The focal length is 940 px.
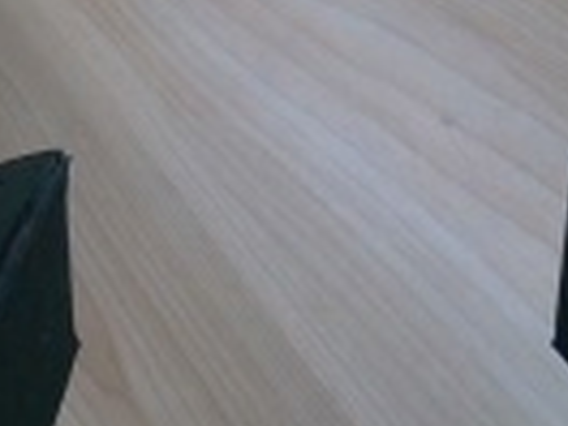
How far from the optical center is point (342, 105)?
0.260 metres

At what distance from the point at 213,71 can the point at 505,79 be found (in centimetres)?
8.3

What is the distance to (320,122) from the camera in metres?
0.258

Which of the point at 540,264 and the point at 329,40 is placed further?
the point at 329,40

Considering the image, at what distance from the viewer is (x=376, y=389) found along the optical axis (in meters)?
0.223

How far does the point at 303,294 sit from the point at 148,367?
4.2cm

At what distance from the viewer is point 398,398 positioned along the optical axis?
22.3 centimetres

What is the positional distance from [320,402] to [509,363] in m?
0.046

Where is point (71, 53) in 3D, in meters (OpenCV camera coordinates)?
(-0.062, -0.046, 0.266)

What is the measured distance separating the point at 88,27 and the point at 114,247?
73 mm

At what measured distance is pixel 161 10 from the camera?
27.4 centimetres

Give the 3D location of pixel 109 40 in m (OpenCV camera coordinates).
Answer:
(-0.051, -0.050, 0.269)

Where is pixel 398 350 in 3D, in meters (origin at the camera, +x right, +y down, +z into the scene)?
(0.027, 0.032, 0.228)

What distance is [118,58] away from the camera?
0.872 feet

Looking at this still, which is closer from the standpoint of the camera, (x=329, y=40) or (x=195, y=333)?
(x=195, y=333)

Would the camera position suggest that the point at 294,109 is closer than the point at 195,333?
No

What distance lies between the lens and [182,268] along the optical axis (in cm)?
23.6

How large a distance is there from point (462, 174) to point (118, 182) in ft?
0.299

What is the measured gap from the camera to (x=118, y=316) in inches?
9.06

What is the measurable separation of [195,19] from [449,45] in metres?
0.074

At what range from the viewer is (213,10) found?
27.5cm
